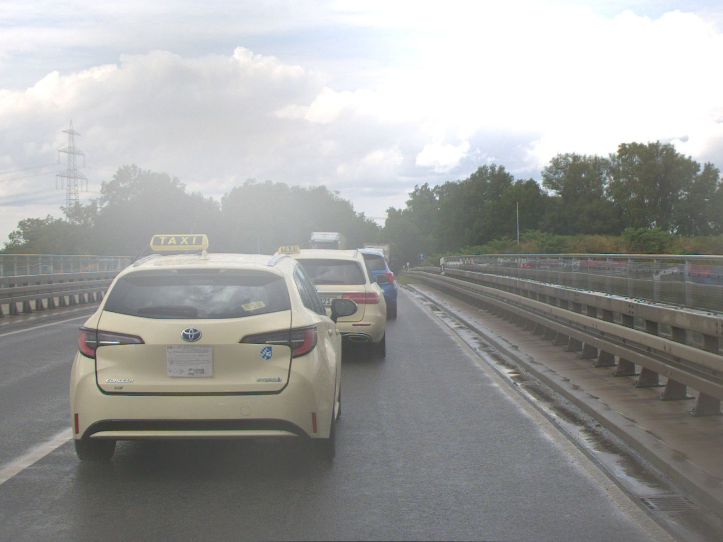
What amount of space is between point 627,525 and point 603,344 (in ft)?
28.6

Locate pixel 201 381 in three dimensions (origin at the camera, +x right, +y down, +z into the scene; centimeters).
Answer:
(-99, 68, 957)

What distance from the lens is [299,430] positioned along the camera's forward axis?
31.6ft

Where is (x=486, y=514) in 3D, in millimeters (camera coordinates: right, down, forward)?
(701, 1353, 8657)

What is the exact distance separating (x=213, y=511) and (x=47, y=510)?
0.96 meters

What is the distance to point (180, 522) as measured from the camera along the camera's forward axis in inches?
338

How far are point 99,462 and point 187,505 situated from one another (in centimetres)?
103

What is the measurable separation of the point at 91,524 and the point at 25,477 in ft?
3.18

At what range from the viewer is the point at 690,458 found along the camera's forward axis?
34.6 ft

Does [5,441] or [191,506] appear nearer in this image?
[191,506]

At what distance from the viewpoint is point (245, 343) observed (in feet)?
31.5

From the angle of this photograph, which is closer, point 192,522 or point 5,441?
point 192,522

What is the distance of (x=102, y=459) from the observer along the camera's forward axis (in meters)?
10.1

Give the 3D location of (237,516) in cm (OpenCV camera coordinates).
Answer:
(-70, 136, 869)

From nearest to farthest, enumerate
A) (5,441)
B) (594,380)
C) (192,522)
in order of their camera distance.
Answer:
(192,522) < (5,441) < (594,380)

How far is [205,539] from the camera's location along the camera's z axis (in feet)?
26.0

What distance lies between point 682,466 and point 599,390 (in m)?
5.21

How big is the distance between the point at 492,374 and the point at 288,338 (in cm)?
892

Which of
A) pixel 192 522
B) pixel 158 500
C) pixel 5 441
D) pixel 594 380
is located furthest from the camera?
pixel 594 380

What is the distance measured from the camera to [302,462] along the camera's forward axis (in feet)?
33.5

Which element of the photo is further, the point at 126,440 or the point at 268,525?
the point at 126,440

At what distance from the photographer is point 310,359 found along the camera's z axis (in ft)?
31.9

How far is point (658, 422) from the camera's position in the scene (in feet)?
40.8
